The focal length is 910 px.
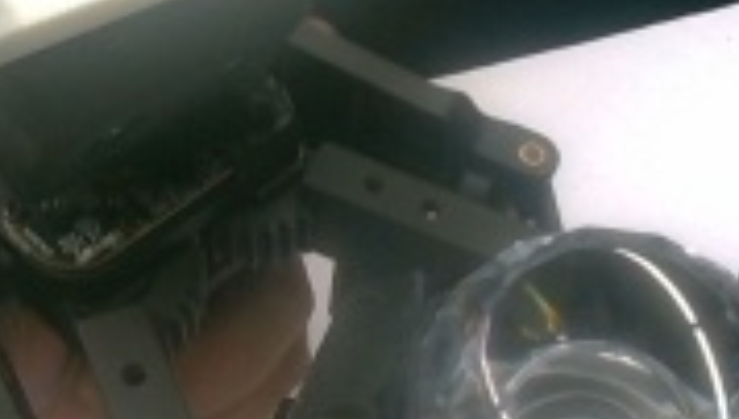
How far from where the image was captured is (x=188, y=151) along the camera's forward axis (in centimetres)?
15.4

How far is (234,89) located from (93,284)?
0.136 ft

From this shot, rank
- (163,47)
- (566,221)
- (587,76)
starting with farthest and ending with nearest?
(587,76) > (566,221) > (163,47)

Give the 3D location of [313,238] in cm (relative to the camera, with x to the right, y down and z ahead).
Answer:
(-0.9, 0.6, 16.8)

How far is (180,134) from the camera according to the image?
6.10 inches

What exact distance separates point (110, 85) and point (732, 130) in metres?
0.344

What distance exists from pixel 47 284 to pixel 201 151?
3.1 centimetres

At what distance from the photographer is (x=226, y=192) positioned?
153 mm

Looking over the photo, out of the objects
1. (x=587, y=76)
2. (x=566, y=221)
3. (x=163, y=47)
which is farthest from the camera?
(x=587, y=76)

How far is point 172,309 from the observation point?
15.1cm

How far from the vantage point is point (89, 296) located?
142 millimetres

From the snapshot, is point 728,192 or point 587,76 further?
point 587,76

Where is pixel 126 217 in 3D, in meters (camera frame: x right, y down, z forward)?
(-0.036, 0.002, 0.145)

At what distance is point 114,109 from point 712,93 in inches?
14.60

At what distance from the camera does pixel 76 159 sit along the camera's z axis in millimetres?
146

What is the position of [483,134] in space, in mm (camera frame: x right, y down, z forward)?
(21, -13, 165)

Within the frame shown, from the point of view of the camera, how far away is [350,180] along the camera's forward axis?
0.158m

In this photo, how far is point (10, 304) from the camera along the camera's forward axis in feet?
0.479

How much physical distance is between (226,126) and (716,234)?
10.15 inches

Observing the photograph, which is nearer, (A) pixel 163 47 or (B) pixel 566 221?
(A) pixel 163 47

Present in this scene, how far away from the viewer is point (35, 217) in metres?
0.144
